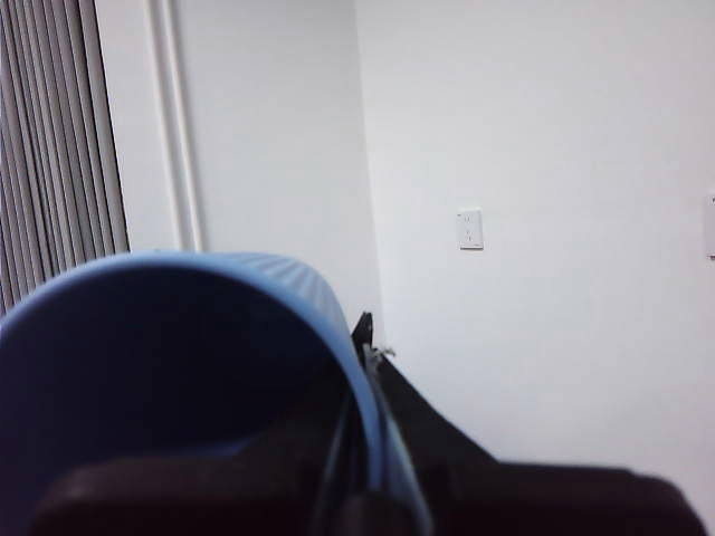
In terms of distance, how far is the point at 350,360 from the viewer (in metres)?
0.10

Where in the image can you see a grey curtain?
[50, 134]

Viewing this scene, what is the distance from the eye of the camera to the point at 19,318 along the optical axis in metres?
0.11

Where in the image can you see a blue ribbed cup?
(240,274)

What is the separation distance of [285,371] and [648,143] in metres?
0.95

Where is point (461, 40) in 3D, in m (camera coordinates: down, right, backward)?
(-0.527, 0.223, -1.180)

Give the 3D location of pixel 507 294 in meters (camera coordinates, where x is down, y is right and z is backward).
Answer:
(0.066, 0.335, -1.196)

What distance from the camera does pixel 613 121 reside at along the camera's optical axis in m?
0.97

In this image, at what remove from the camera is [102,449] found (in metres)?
0.14

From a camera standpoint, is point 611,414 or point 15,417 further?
point 611,414

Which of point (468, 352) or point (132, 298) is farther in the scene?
point (468, 352)

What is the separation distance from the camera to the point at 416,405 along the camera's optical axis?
10.0cm

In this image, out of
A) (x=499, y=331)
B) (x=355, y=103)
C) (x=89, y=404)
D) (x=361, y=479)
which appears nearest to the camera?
(x=361, y=479)

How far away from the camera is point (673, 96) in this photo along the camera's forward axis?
34.81 inches

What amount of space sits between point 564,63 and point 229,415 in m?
1.06

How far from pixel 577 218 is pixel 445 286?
391 millimetres

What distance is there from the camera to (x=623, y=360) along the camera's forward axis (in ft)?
3.38

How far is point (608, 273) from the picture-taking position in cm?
102.0

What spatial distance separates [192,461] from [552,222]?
111.8 cm
